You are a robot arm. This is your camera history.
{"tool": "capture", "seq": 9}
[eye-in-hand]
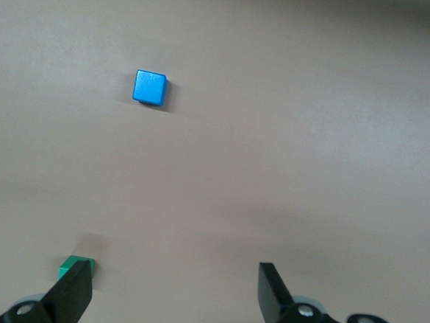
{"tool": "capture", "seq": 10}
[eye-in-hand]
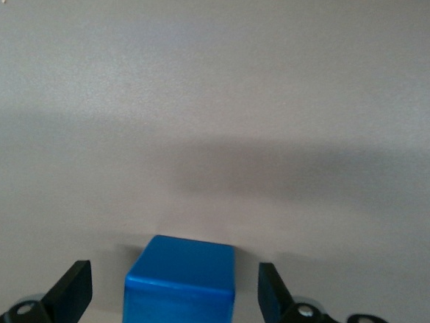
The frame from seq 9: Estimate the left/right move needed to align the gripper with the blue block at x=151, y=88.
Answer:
64 millimeters left.
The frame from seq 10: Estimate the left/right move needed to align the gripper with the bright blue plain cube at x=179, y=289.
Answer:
3 millimeters right.
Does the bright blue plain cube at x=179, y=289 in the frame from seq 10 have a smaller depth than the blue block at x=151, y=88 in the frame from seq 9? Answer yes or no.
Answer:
Yes.
